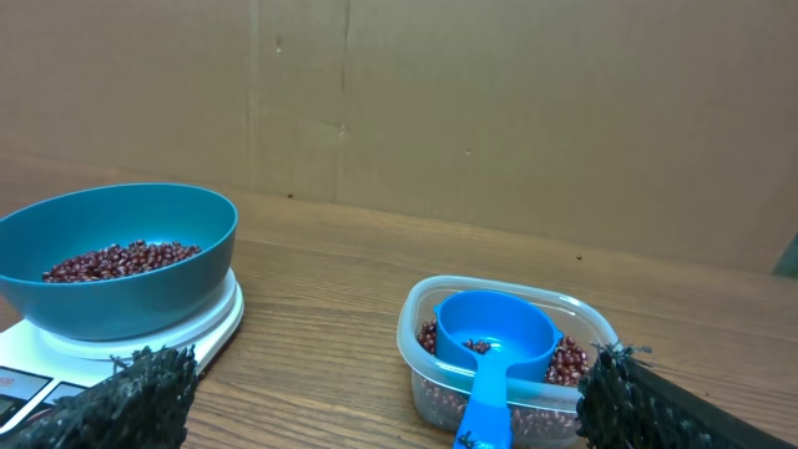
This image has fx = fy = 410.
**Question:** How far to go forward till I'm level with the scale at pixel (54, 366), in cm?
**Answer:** About 13.9 cm along the axis.

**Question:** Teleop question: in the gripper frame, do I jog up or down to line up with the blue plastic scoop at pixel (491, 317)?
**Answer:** You'd move down.

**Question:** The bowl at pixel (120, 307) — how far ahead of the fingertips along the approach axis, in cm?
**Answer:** 14.3 cm forward.

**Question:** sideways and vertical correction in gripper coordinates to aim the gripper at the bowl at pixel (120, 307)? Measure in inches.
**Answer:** Aligning the claw with the bowl at pixel (120, 307) in the gripper's frame takes 7.1 in to the left and 3.5 in down.

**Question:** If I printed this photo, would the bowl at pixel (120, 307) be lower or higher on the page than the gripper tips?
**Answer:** In the photo, the bowl at pixel (120, 307) appears higher than the gripper tips.

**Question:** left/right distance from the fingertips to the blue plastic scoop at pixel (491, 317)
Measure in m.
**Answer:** Roughly 0.079 m to the right.

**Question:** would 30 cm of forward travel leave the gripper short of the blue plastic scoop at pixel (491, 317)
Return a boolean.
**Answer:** False

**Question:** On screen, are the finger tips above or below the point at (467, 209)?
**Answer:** The finger tips appear below the point at (467, 209) in the picture.

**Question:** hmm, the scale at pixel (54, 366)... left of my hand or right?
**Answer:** Left, as far as I can tell.

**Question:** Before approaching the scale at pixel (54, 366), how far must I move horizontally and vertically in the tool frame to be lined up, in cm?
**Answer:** You'd move 23.9 cm to the left and 13.6 cm down.

